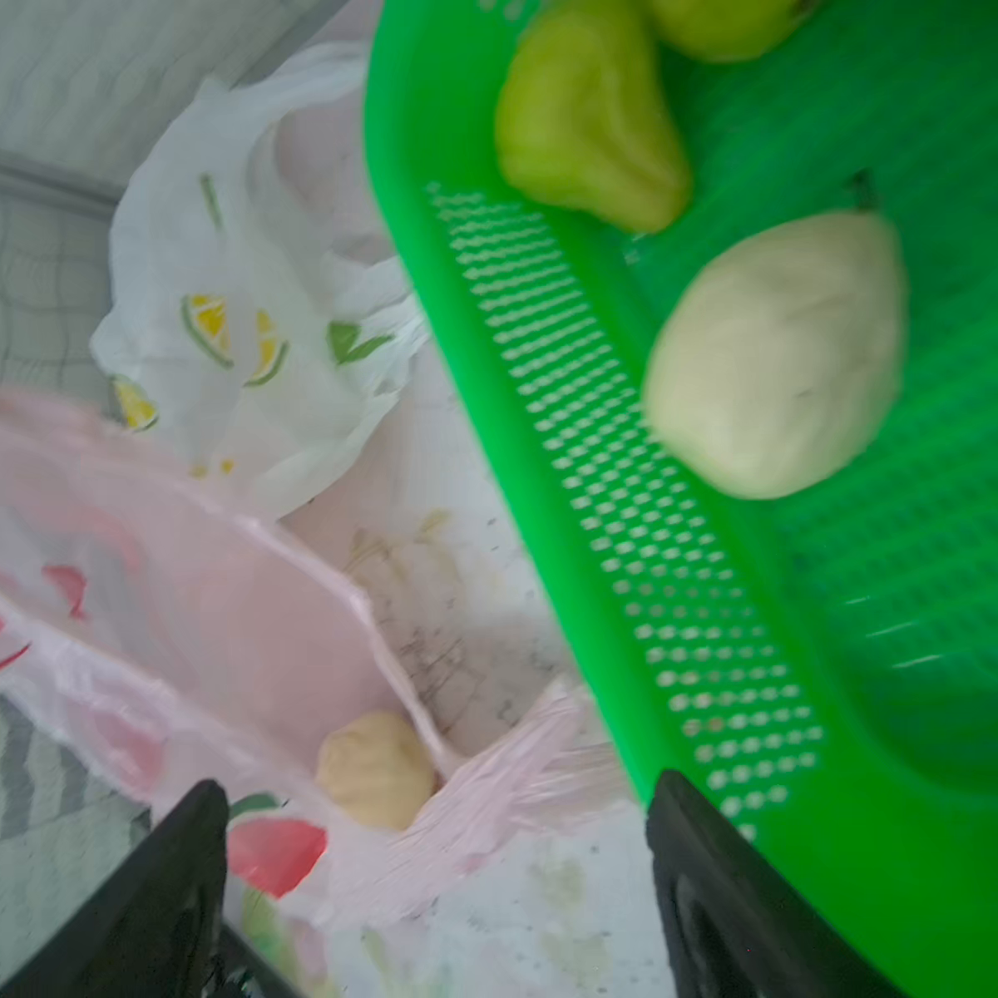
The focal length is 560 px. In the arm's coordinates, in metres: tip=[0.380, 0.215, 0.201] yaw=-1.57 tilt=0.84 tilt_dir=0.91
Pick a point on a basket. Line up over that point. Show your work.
Basket: pixel (592, 433)
Spot straight below the gripper: (652, 673)
Offset right in the picture: about -0.031 m
Offset up in the picture: about 0.072 m
Picture right, in the arm's axes = (cos(yaw), sin(yaw)) = (cos(-1.57), sin(-1.57)) = (0.001, -1.000)
Picture up, in the arm's axes = (-sin(yaw), cos(yaw)) = (1.000, 0.001)
Move = offset right * picture right + offset up * picture up = -0.031 * (0.001, -1.000) + 0.072 * (1.000, 0.001) = (0.072, 0.031) m
Goal = tip + move = (0.380, 0.215) + (0.072, 0.031) = (0.452, 0.246) m
Length of the move = sqrt(0.072^2 + 0.031^2) = 0.078 m
Already lined up (within 0.02 m)? 0.078 >= 0.02, so no
